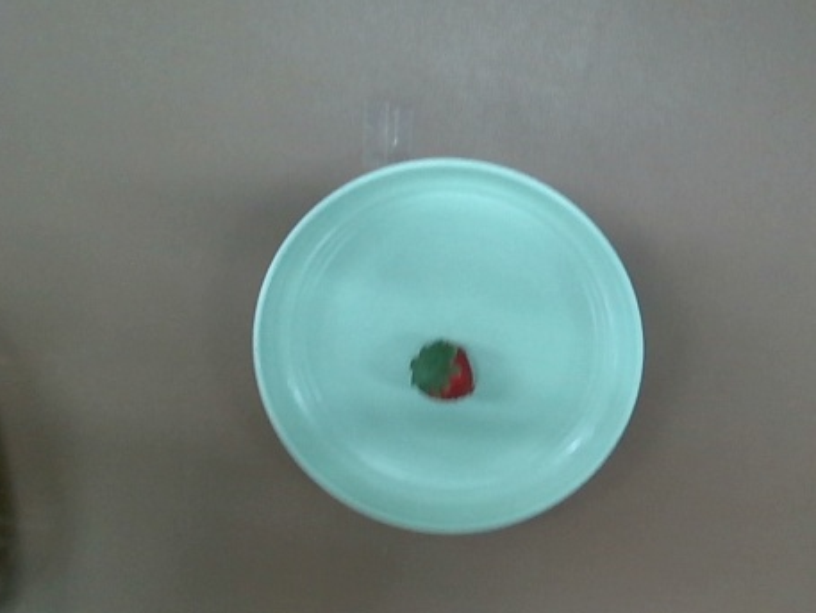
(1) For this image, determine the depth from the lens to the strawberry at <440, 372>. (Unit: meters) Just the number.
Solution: 0.350
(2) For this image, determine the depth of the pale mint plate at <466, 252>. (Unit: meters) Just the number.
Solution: 0.352
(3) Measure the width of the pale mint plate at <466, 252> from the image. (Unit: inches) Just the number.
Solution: 7.7
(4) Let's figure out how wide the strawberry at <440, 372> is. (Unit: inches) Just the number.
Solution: 1.2
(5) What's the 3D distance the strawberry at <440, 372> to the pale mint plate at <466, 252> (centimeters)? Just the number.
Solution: 6.2
